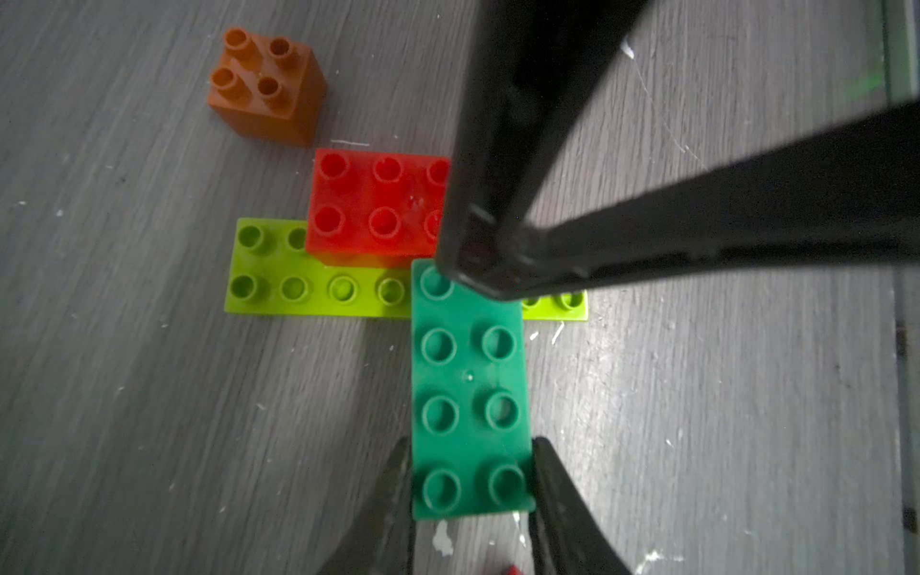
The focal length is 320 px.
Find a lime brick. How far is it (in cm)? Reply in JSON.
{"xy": [299, 289], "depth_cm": 11.0}
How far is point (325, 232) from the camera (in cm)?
9.2
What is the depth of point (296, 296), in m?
0.109
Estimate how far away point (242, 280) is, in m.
0.109
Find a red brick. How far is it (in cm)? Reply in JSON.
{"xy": [372, 200], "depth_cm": 9.8}
